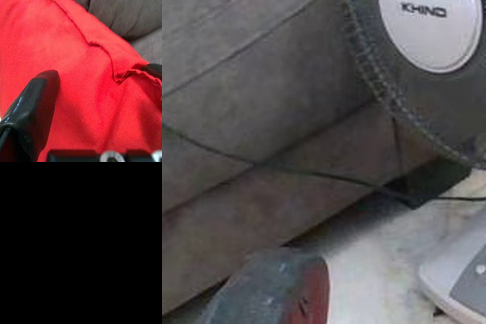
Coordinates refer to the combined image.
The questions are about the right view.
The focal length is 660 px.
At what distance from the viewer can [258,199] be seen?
0.735 metres

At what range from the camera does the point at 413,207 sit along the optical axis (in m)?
0.919

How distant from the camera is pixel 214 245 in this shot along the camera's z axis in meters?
0.732

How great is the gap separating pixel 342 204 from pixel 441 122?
0.292m

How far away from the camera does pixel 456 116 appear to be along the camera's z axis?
1.747 ft

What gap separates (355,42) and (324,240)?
353mm

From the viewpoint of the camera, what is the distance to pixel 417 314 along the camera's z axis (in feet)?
2.493

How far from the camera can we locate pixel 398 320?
76.0 cm

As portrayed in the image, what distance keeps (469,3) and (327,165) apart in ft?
1.123

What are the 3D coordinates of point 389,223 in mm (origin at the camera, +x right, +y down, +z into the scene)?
(90, 86, 909)

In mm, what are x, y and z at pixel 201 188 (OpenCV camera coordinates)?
(-121, 28, 674)

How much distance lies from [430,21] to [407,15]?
0.075 feet

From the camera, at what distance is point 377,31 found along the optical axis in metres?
0.556

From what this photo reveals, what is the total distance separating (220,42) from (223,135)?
0.286 ft

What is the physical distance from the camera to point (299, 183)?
75.6 cm

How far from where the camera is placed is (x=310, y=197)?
30.56 inches

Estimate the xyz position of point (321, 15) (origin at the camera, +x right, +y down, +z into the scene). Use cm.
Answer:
(-0.1, -14.4, 67.0)

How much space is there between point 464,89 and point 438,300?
318 mm
